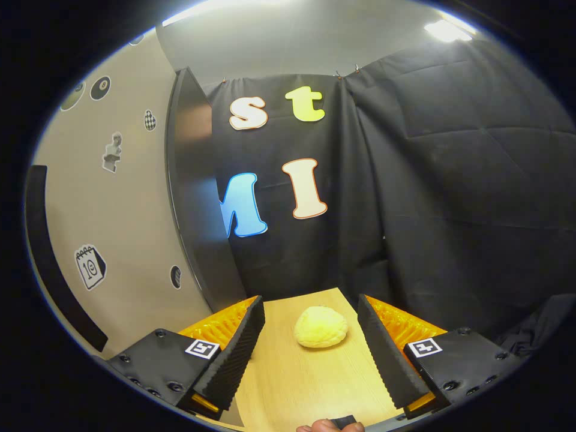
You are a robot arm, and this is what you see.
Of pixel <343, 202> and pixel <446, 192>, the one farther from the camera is pixel <343, 202>.
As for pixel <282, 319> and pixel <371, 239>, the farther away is pixel <371, 239>.
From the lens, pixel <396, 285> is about 0.684 meters away.
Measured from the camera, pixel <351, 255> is 0.838 meters away.
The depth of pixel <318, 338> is 0.377 meters.
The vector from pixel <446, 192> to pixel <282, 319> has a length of 0.748 meters.
